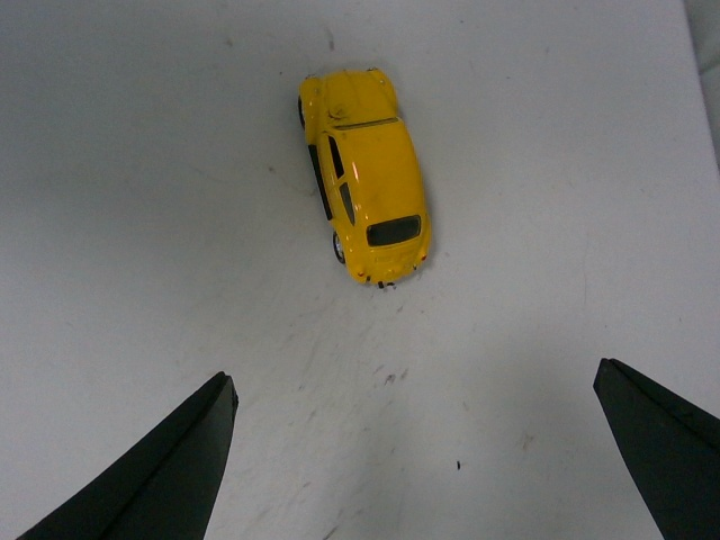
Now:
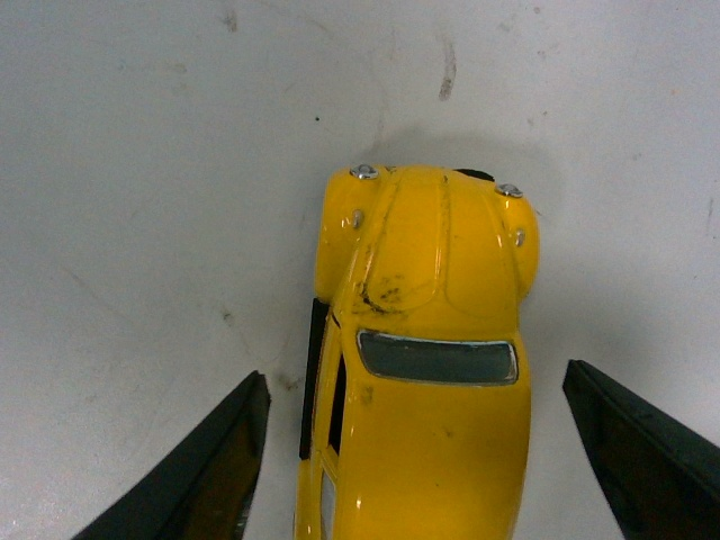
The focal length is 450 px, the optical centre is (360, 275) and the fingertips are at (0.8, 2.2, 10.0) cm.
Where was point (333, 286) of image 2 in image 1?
[315, 126]
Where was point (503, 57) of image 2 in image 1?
[351, 27]
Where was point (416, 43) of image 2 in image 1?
[312, 30]
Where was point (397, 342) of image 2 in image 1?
[349, 125]
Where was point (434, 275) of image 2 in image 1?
[354, 99]
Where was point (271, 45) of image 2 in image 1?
[249, 47]
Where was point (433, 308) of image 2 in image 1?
[358, 112]
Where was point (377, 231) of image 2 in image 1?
[325, 91]
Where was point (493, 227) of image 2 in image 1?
[370, 80]
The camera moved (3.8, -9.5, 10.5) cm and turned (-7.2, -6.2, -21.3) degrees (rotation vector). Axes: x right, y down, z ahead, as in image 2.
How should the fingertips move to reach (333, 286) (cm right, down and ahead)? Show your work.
Same point in image 1: (315, 126)
Lens distortion: small
With the camera's turn undone = (315, 126) rotated by (7.2, 6.2, 21.3) degrees = (433, 64)
Parallax in y = 64 - 286 = -222 px
Pixels from centre = 64 - 275 = -211 px
Depth = (focal length × move down - pixels from centre × move ahead) / parallax = (450 × (-9.5) - (-211) × 10.5) / (-222) = (-4275 - (-2215.5)) / (-222) = -2059.5 / (-222) = 9.3 cm
Right of the camera = (x - centre x) × depth / focal length = (333 - 360) × 9.3 / 450 = -0.6 cm
Down from the camera = (y - centre y) × depth / focal length = (286 - 275) × 9.3 / 450 = 0.2 cm
Offset = (right, down, depth) - fingertips = (-0.6, 0.2, 9.3) - (0.8, 2.2, 10.0) = (-1.4, -2.0, -0.7) cm
Between the fingers? no
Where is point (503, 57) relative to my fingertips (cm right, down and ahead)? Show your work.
Same point in image 1: (351, 27)
Lens distortion: small
With the camera's turn undone = (351, 27) rotated by (7.2, 6.2, 21.3) degrees = (511, -31)
Parallax in y = -31 - 57 = -88 px
Pixels from centre = -31 - 275 = -306 px
Depth = (focal length × move down - pixels from centre × move ahead) / parallax = (450 × (-9.5) - (-306) × 10.5) / (-88) = (-4275 - (-3213)) / (-88) = -1062 / (-88) = 12.1 cm
Right of the camera = (x - centre x) × depth / focal length = (503 - 360) × 12.1 / 450 = 3.8 cm
Down from the camera = (y - centre y) × depth / focal length = (57 - 275) × 12.1 / 450 = -5.9 cm
Offset = (right, down, depth) - fingertips = (3.8, -5.9, 12.1) - (0.8, 2.2, 10.0) = (3.0, -8.1, 2.1) cm
Between the fingers? no
